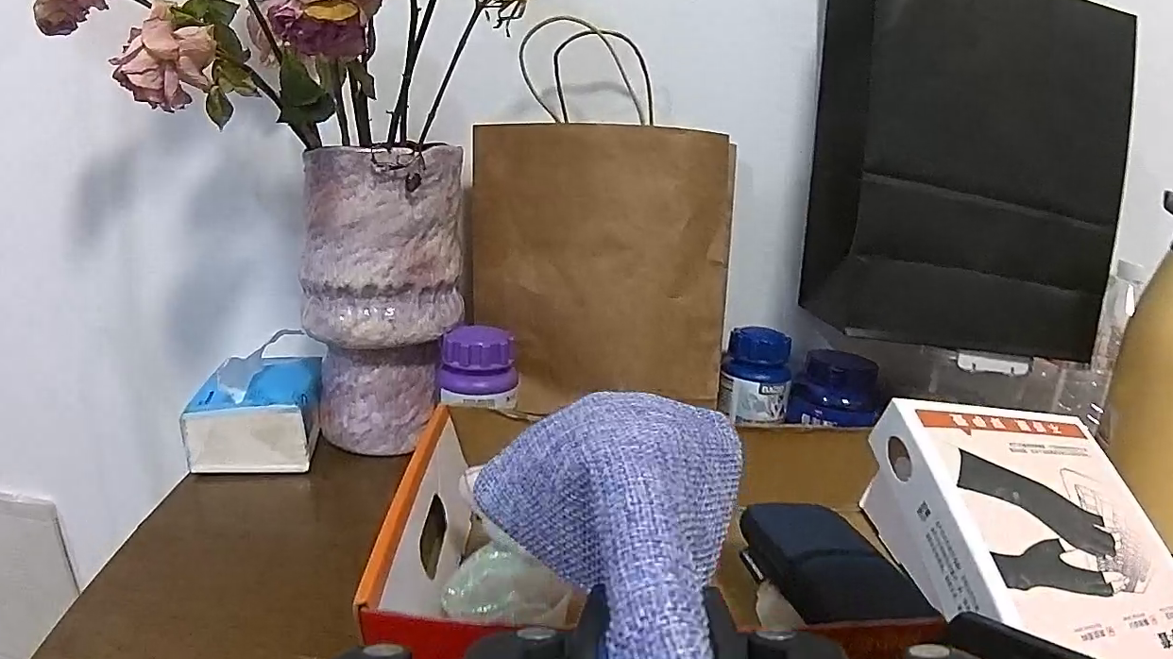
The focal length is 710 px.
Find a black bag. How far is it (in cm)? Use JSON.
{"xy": [974, 94], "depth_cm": 46.4}
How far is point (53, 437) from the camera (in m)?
0.588
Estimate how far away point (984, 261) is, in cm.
50.8
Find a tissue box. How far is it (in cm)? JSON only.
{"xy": [255, 418], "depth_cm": 45.3}
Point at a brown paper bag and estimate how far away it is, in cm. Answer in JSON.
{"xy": [602, 227], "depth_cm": 51.3}
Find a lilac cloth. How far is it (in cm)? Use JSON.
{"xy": [617, 491], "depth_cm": 14.6}
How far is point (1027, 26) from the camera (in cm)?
44.3
